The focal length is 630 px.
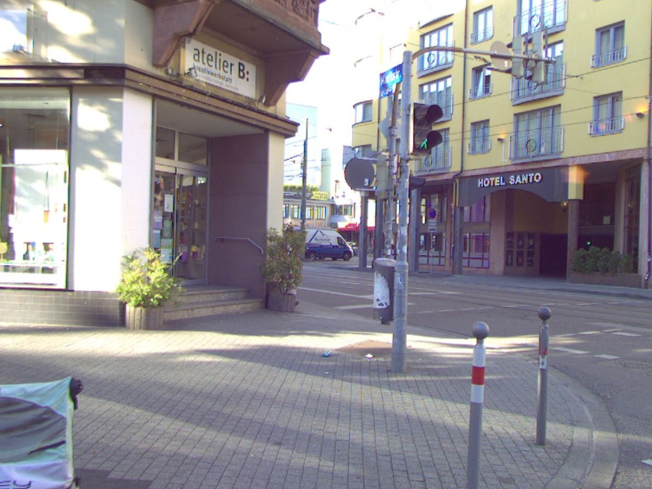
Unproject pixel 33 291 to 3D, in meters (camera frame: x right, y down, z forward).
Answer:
(-4.05, 0.62, 8.58)

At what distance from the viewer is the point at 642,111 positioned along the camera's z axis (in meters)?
24.5

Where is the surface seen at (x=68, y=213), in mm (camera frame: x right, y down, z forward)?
(-3519, -405, 8473)

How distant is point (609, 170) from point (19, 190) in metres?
28.6

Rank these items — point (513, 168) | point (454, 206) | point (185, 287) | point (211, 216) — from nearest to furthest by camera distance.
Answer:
1. point (185, 287)
2. point (211, 216)
3. point (513, 168)
4. point (454, 206)

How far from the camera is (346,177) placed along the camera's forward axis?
11.5 m

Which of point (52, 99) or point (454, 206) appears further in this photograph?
point (454, 206)

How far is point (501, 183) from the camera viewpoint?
30.8m

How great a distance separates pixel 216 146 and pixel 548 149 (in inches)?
793

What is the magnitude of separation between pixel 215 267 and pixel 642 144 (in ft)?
64.1

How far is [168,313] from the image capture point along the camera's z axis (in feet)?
30.6

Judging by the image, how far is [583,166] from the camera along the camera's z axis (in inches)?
1076

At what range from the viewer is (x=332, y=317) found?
435 inches

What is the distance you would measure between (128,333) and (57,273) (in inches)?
61.0

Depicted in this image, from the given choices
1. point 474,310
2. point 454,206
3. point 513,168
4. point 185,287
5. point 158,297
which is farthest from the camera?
point 454,206

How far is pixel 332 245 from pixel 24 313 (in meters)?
44.6

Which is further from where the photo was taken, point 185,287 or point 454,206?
point 454,206

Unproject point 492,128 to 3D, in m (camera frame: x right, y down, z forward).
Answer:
(8.15, -5.46, 31.17)

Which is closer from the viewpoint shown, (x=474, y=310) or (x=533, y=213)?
(x=474, y=310)

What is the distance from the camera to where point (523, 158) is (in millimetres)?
29389

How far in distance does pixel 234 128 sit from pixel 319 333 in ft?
14.4

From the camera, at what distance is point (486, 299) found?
55.1 feet

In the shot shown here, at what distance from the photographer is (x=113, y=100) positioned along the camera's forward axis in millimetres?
8527
